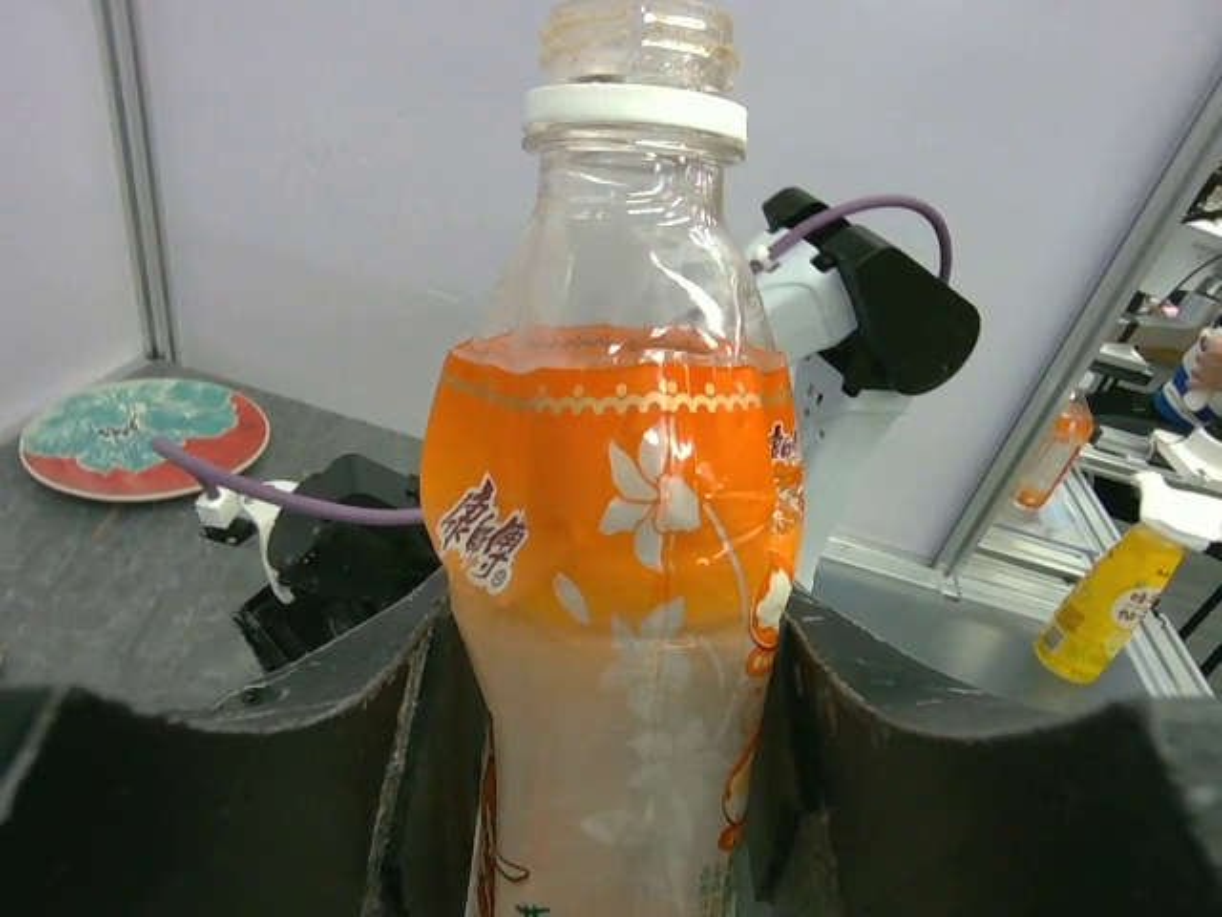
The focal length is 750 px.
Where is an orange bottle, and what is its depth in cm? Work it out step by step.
Pixel: (1079, 421)
Edge pixels: (1023, 504), (1086, 406)
Apparent span = sqrt((1086 - 1023)**2 + (504 - 406)**2) = 117 px
True span ~ 15.8 cm
Distance = focal length * true span / apparent span = 750 * 15.8 / 117 = 101.3 cm
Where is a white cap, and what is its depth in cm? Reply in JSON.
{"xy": [1186, 516], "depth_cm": 68.1}
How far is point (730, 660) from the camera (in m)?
0.09
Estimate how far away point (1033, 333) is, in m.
0.74
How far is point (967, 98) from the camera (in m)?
0.65
